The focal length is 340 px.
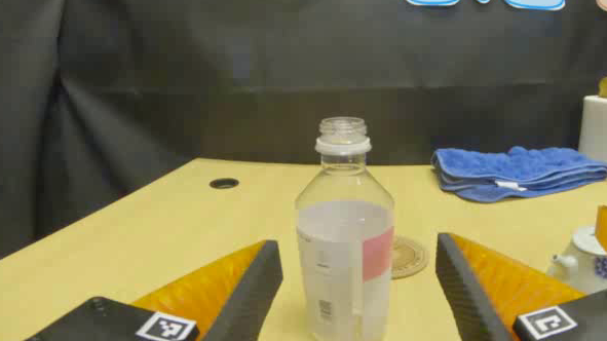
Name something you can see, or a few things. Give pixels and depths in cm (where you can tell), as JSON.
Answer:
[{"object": "uncapped water bottle", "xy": [345, 239]}, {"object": "teapot", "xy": [583, 260], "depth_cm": 20.3}, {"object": "wooden table", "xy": [175, 218], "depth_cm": 50.9}, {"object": "round coaster", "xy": [409, 257], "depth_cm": 36.7}]

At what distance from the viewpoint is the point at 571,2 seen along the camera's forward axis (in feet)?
1.572

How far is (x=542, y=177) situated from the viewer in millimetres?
487

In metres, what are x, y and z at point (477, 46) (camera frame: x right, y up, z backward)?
(0.363, 0.282, -0.570)

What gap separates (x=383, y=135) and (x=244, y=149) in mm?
313

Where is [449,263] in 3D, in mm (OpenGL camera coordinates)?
(58, -47, -123)

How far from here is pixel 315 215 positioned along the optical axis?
0.658 ft

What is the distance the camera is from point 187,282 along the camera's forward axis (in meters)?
0.115

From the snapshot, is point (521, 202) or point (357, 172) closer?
point (357, 172)

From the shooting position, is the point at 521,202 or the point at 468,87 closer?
the point at 521,202

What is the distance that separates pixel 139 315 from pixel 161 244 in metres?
0.378

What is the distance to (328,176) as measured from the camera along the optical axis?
0.676 feet

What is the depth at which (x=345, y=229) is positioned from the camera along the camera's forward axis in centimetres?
19.4

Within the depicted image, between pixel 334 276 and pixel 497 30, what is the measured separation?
66.1cm

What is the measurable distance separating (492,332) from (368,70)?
0.628m

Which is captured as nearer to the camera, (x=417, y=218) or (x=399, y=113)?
(x=417, y=218)

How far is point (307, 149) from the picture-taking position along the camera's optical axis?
71.9cm

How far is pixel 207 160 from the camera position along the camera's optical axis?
804mm
